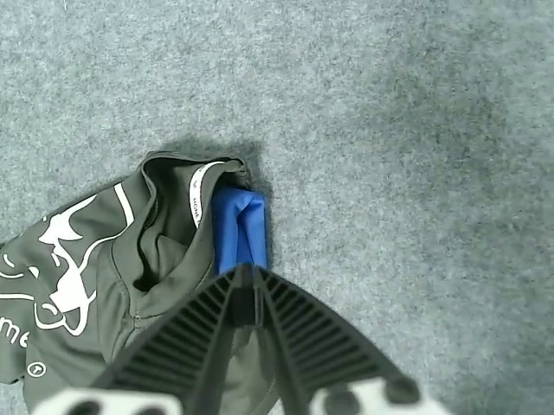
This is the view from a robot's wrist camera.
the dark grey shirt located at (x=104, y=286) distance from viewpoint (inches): 9.3
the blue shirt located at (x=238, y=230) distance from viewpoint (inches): 10.3
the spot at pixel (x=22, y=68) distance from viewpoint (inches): 13.0
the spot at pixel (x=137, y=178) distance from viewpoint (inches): 10.9
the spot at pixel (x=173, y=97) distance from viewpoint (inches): 12.0
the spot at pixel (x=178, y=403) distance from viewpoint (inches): 3.0
